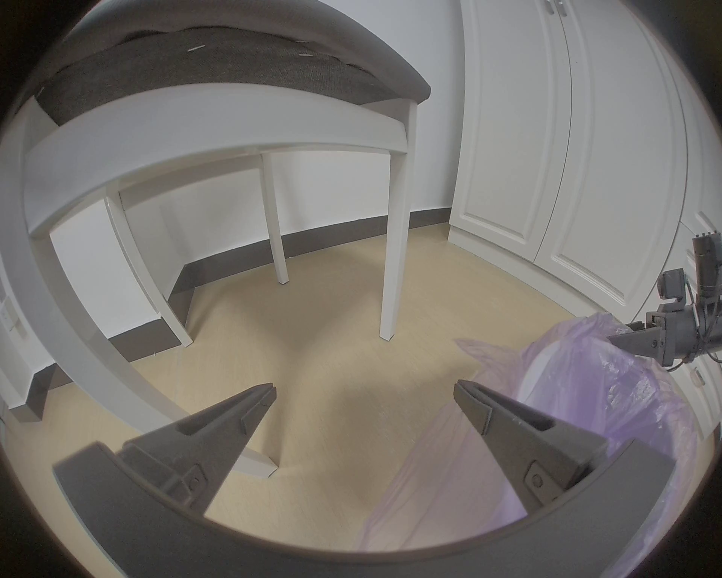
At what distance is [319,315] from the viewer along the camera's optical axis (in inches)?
18.76

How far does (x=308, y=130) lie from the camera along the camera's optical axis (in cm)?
10.0

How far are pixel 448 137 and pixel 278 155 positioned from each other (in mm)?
839

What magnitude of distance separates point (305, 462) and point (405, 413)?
176mm

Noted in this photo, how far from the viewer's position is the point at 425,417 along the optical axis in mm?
278

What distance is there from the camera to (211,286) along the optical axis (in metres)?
0.57

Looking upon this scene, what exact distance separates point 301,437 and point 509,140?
0.96 meters

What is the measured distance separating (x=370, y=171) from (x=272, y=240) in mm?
491

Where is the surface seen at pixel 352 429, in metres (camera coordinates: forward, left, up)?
(0.267, 0.012, -0.220)

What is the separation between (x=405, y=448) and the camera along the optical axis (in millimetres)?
241

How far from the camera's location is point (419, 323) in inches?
17.88

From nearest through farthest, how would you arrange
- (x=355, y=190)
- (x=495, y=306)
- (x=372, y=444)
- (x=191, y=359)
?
(x=372, y=444), (x=191, y=359), (x=495, y=306), (x=355, y=190)

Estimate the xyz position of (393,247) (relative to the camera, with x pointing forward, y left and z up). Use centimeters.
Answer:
(29.3, -5.1, 6.5)

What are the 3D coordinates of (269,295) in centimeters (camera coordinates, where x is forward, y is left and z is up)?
(53.9, 26.3, -1.6)

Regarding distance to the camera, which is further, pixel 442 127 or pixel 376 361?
pixel 442 127

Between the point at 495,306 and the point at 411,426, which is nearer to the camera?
the point at 411,426

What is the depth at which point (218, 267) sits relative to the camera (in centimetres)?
59.0

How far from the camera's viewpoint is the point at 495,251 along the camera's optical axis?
26.29 inches

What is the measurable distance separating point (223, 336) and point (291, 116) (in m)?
0.48

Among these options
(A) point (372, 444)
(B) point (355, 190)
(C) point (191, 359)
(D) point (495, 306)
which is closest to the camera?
(A) point (372, 444)

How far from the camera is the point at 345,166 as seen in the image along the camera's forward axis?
656 millimetres

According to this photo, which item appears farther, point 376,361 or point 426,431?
point 376,361

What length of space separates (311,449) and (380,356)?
212 millimetres
